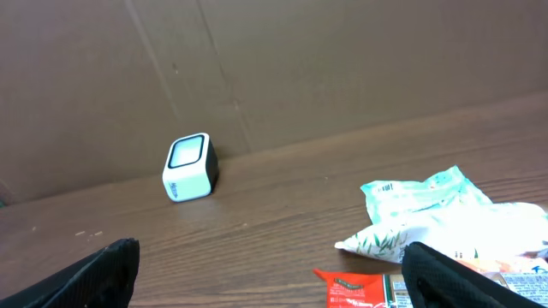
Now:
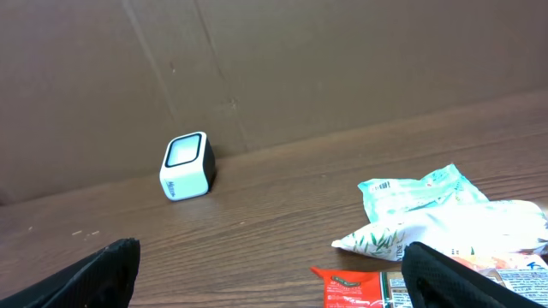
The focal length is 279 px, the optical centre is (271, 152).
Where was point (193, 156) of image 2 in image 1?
[196, 158]
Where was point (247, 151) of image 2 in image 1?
[249, 152]
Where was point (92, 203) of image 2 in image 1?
[95, 203]
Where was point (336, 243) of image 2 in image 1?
[339, 244]
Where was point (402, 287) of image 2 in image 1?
[405, 290]
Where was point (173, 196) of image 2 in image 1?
[176, 197]
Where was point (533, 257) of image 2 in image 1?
[537, 260]
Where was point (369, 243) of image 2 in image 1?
[372, 244]
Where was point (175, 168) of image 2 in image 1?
[177, 170]
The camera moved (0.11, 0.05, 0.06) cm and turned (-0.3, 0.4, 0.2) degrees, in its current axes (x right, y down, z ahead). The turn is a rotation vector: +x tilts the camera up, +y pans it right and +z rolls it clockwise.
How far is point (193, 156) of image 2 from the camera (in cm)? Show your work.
Same point in image 1: (196, 158)
Lens distortion: small
Without the rotation = (196, 158) rotated by (0.3, -0.4, -0.2) degrees = (194, 157)
Parallax in x = 194 - 193 = 1 px, too small to triangulate
Depth ≈ 53.7 cm
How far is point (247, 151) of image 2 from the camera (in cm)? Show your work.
Same point in image 1: (249, 152)
Lens distortion: small
Without the rotation = (249, 152) rotated by (0.3, -0.4, -0.2) degrees = (247, 151)
Parallax in x = 247 - 247 = 0 px, too small to triangulate
Depth ≈ 66.9 cm
